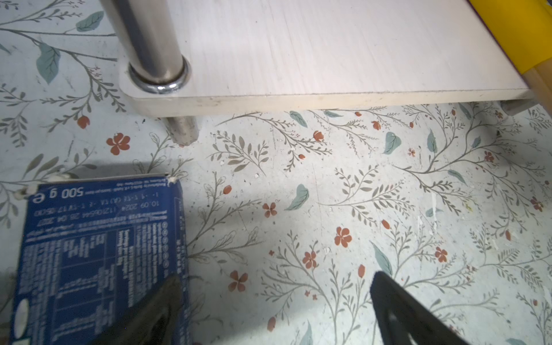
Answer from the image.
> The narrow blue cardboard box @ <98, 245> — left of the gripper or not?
yes
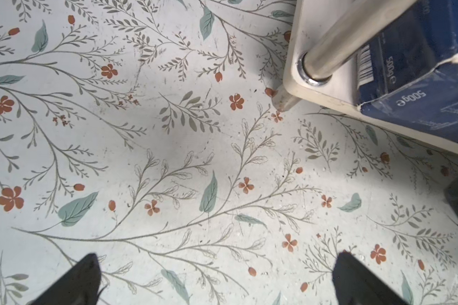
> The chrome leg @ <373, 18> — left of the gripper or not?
no
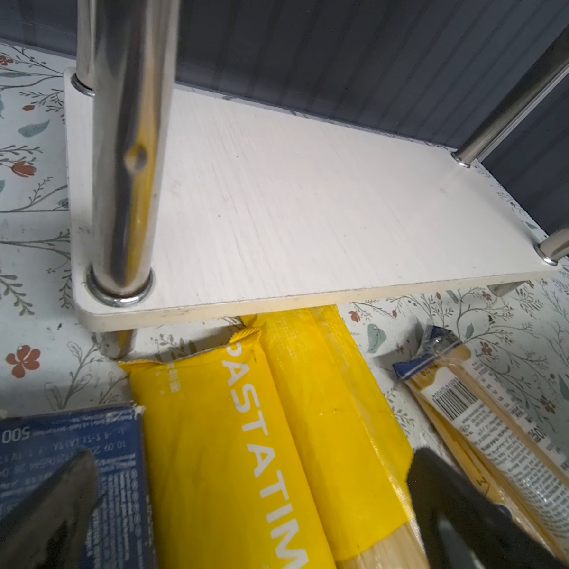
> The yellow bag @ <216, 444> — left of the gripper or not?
yes
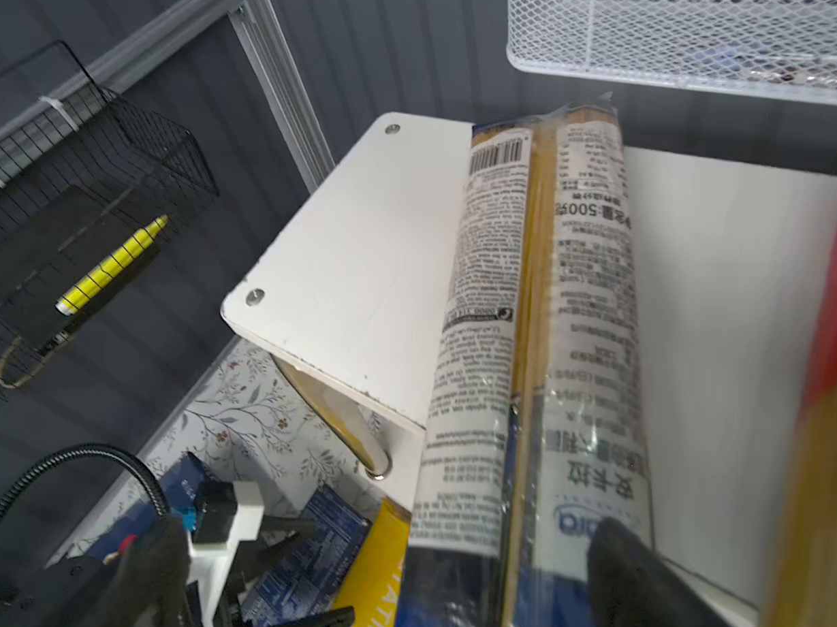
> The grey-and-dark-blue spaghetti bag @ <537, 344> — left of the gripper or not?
no
